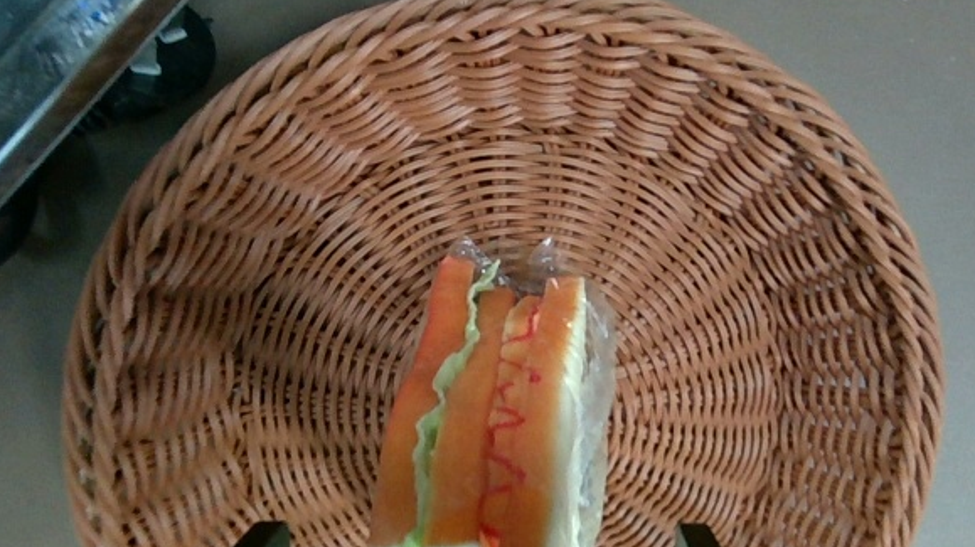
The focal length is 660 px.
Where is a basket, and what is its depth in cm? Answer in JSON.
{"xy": [787, 303], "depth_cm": 25.8}
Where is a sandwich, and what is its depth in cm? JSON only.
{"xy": [492, 445], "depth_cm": 16.0}
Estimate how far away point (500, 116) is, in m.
0.23
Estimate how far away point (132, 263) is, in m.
0.19
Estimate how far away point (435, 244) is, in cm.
24.2
